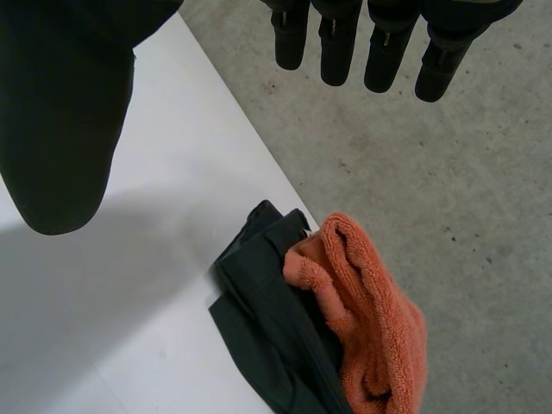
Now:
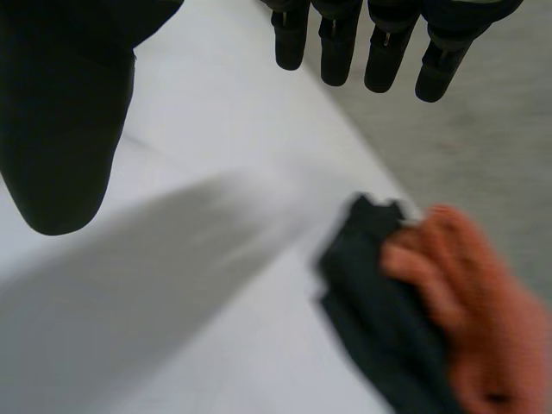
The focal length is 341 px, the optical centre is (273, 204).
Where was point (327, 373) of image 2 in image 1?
[218, 390]
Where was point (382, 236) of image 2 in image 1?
[282, 244]
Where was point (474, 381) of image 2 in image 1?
[361, 384]
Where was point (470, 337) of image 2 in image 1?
[359, 341]
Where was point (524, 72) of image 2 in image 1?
[405, 105]
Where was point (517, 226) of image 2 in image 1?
[397, 240]
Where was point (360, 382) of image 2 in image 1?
[253, 396]
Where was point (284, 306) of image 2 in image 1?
[173, 318]
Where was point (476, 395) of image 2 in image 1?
[362, 397]
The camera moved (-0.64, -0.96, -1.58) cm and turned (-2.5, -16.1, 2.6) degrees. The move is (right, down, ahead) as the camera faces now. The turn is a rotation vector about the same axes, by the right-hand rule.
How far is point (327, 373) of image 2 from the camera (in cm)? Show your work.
Same point in image 1: (218, 390)
Lens distortion: small
Without the rotation = (218, 390) rotated by (2.5, 16.1, -2.6) degrees = (323, 371)
Disparity in x = 323 - 327 = -4 px, too small to triangulate
Estimated depth ~ 25.8 cm
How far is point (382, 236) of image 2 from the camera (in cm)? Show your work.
Same point in image 1: (282, 244)
Lens distortion: small
Without the rotation = (282, 244) rotated by (2.5, 16.1, -2.6) degrees = (383, 228)
Disparity in y = 228 - 236 = -8 px, too small to triangulate
Estimated depth ~ 30.7 cm
